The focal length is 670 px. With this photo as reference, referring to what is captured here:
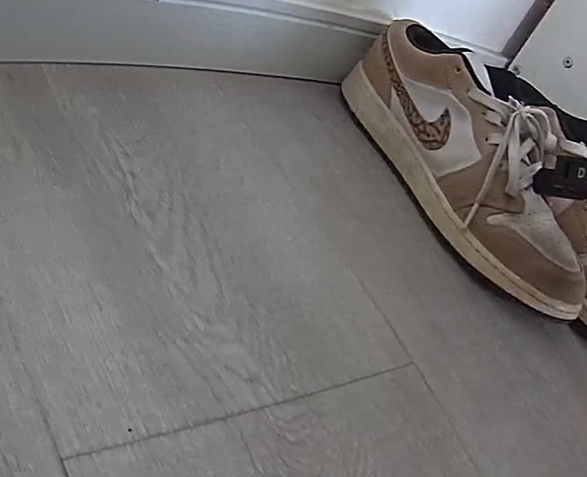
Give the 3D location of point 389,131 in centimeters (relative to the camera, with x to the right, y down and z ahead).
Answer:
(7.3, -8.0, 49.4)

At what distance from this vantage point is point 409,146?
0.479 m

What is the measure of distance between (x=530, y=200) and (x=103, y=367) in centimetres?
32.5

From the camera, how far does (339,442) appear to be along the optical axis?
0.950 feet

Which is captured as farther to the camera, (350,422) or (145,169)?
(145,169)

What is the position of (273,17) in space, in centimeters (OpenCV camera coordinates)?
(-0.9, -15.9, 46.6)

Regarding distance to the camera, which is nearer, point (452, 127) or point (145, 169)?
point (145, 169)

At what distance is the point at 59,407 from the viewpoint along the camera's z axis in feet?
0.765

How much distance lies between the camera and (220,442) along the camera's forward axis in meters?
0.258

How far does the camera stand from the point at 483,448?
0.336 metres

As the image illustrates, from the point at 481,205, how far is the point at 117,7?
0.265 metres

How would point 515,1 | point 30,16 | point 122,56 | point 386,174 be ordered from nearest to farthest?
1. point 30,16
2. point 122,56
3. point 386,174
4. point 515,1

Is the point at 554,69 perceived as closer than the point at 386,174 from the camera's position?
No

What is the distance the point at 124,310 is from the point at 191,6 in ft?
0.754

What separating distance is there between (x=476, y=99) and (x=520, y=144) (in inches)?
1.92

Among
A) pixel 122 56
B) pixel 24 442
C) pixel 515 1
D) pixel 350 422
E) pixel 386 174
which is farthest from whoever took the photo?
pixel 515 1

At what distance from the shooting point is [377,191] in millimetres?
465

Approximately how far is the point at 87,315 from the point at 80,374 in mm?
30

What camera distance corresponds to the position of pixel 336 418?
0.299 metres

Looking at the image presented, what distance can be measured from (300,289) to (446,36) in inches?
14.28

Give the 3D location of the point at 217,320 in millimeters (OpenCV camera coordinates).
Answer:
(-35, 38, 305)

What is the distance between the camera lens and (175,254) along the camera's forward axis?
0.322 m

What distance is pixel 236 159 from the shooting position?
406mm
